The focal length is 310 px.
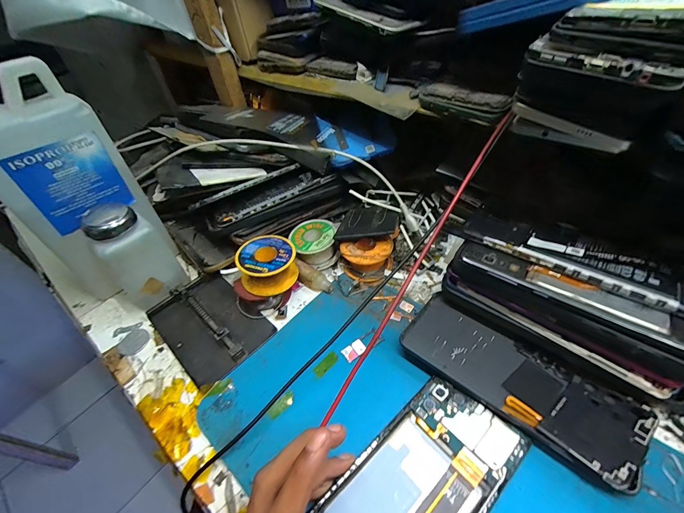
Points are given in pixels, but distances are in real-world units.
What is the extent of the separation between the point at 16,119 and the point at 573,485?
46.8 centimetres

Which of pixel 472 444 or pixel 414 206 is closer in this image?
pixel 472 444

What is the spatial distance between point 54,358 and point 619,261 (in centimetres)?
180.0

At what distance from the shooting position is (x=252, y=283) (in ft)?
0.975

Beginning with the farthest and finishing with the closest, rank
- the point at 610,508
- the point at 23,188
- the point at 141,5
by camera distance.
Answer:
the point at 141,5, the point at 23,188, the point at 610,508

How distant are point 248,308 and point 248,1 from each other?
0.345 metres

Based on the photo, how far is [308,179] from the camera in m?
0.358

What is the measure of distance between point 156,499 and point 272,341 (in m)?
1.173

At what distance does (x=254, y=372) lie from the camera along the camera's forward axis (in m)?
0.267

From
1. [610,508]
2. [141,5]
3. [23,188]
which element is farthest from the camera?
[141,5]

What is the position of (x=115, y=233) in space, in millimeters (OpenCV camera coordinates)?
(-199, -20, 275)

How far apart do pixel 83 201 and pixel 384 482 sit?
33.9cm

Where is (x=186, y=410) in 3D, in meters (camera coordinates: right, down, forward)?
(-0.124, 0.123, 0.250)

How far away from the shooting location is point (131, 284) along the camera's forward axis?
29.9cm

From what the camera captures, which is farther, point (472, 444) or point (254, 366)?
point (254, 366)

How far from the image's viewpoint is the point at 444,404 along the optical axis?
0.229m

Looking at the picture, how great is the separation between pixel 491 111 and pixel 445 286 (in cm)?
14.7

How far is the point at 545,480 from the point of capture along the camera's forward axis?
198mm

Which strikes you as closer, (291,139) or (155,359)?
(155,359)

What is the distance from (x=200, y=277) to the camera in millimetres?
338

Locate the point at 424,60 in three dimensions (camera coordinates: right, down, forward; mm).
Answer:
(76, -179, 286)

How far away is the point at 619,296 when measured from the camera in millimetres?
206

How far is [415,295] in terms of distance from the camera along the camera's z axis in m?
0.310
